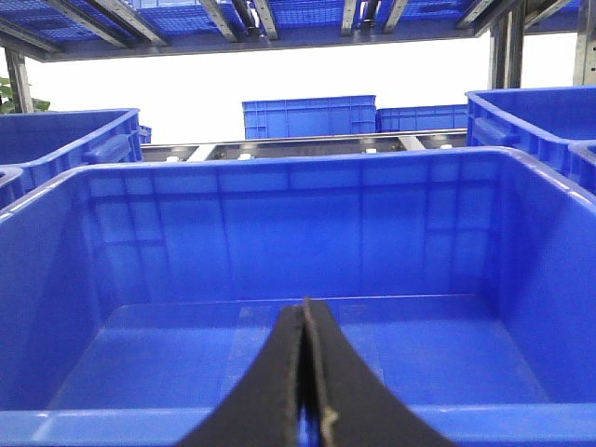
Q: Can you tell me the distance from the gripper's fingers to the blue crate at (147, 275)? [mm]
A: about 414 mm
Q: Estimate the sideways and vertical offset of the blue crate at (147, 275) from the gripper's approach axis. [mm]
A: left 164 mm, down 166 mm
